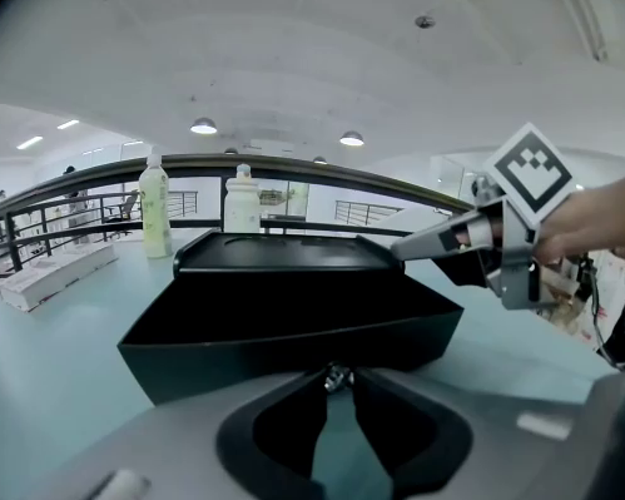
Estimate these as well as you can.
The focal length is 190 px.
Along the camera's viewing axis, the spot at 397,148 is 4.40 m out.
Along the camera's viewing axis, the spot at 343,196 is 7.70 m out.
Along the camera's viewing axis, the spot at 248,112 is 4.65 m out.
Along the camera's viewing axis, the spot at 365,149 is 5.70 m out.
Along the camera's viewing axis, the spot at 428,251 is 0.17 m out.
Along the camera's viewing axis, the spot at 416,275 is 0.43 m out.
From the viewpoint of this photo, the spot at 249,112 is 4.64 m away.
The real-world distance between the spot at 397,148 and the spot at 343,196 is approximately 3.44 m.
